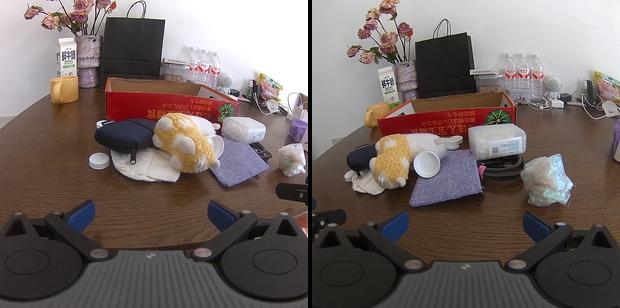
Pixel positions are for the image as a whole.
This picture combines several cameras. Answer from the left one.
<question>How far off is the plush toy at (183, 142) from whoever took this picture? [inches] Roughly is fine. Tell me briefly.</question>
<answer>Maybe 8 in.</answer>
<question>Farther one, the spot at pixel (223, 179) or the spot at pixel (122, 95)? Answer in a sentence.</question>
<answer>The spot at pixel (122, 95) lies farther out.</answer>
<question>By how much does the camera's distance to the spot at pixel (253, 169) exceed its distance to the spot at pixel (140, 269)? [inches] Roughly is fine. Answer in a sentence.</question>
<answer>My estimate is 8 in.</answer>
<question>Okay, the spot at pixel (192, 105) versus the spot at pixel (267, 110): which one's closer to the camera? Answer in a sentence.</question>
<answer>The spot at pixel (192, 105) is closer to the camera.</answer>
